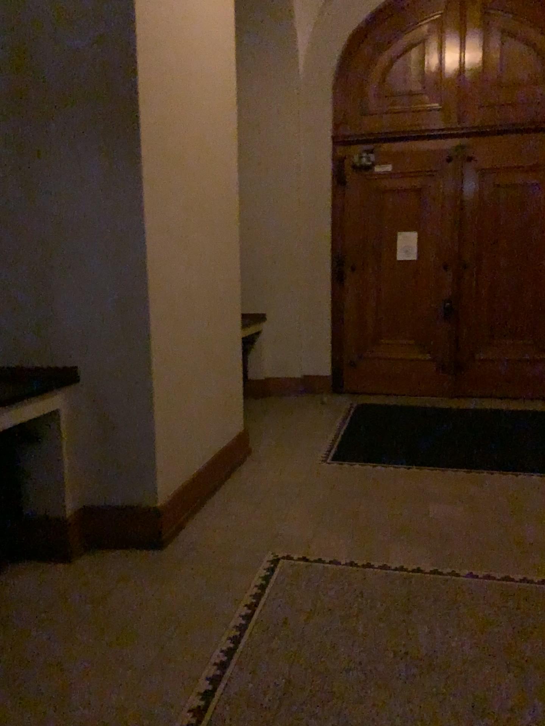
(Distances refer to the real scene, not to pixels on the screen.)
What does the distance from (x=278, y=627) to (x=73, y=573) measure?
3.47 feet

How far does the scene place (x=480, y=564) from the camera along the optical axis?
2.87m

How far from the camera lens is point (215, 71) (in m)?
3.74

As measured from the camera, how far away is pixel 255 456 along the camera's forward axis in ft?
15.1

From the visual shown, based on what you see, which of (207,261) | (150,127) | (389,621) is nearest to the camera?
(389,621)

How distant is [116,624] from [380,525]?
1545 mm

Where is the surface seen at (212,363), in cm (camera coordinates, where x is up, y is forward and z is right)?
(-5, 392, -38)

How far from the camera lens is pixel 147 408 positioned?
3080 mm

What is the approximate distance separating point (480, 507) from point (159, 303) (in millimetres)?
2183

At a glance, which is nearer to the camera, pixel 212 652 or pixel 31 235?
pixel 212 652

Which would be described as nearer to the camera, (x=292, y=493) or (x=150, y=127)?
(x=150, y=127)

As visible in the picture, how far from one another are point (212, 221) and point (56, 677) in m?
2.66

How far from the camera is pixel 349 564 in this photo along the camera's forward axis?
2.90 m

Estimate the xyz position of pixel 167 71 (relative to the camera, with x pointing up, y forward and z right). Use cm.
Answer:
(149, 316, -54)

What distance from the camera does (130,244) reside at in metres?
2.97

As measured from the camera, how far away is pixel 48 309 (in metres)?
3.06

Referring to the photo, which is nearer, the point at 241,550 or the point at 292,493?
the point at 241,550

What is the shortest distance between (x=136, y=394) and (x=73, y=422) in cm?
34

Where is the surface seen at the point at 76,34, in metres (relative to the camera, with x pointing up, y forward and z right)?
(1.52, 2.86, -0.92)

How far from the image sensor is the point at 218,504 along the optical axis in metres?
3.69

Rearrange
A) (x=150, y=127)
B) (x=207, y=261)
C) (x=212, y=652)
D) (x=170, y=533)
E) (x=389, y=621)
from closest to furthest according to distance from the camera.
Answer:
1. (x=212, y=652)
2. (x=389, y=621)
3. (x=150, y=127)
4. (x=170, y=533)
5. (x=207, y=261)

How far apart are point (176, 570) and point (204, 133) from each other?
250 cm

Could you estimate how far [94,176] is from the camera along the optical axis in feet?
9.66
